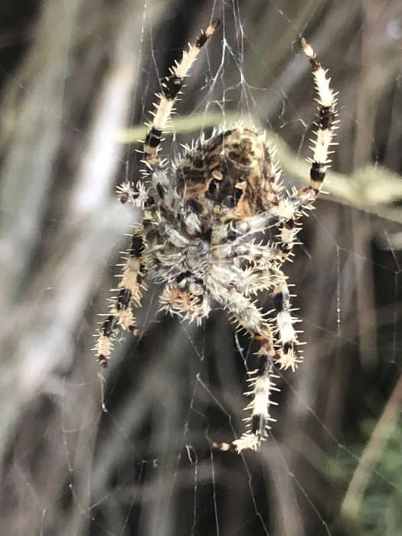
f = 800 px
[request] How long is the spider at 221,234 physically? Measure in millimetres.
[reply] 42
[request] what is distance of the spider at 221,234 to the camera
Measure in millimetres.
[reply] 79
